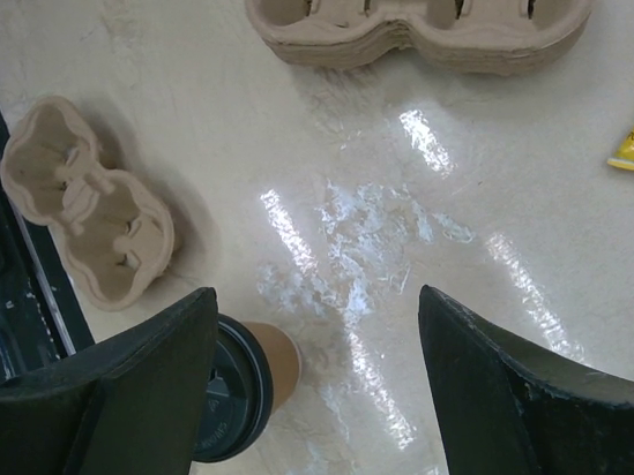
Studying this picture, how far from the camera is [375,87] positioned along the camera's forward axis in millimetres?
351

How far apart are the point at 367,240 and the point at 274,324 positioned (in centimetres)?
10.1

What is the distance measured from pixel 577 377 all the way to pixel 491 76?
0.970 ft

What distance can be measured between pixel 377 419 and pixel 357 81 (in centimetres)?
25.7

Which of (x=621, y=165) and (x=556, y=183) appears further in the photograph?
(x=556, y=183)

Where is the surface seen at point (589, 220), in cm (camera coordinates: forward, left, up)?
(29.3, -17.8, 1.1)

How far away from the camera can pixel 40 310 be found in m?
0.45

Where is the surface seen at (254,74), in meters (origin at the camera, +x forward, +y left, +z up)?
(0.390, 0.053, 0.140)

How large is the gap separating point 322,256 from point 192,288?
0.12 m

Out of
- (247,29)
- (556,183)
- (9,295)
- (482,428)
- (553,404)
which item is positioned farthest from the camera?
(9,295)

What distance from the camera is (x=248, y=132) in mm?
387

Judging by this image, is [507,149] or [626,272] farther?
[507,149]

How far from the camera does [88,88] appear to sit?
0.46 meters

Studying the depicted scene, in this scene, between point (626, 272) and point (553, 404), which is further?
point (626, 272)

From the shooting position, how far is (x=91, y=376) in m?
0.07

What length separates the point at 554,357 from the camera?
0.286ft

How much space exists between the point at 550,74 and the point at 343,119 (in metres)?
0.15

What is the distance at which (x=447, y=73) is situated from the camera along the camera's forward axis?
1.094 ft

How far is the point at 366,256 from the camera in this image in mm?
342

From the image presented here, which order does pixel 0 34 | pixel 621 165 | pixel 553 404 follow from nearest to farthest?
1. pixel 553 404
2. pixel 621 165
3. pixel 0 34

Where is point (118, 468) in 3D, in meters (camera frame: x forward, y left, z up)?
(0.077, 0.034, -0.040)

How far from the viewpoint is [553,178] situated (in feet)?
0.99

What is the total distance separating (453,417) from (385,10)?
0.25m
